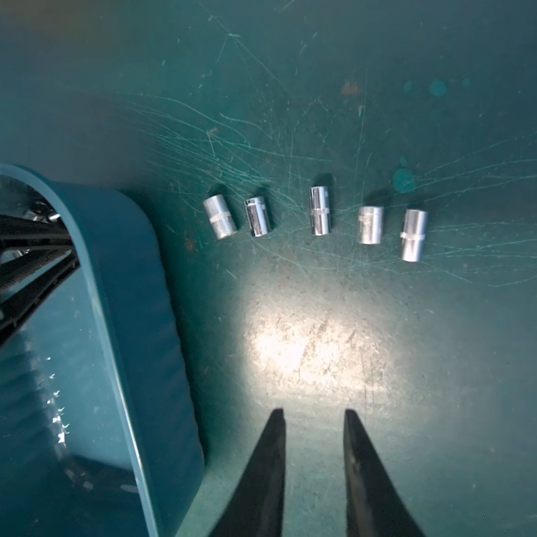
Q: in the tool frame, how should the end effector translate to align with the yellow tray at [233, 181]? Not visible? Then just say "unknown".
unknown
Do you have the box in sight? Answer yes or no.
yes
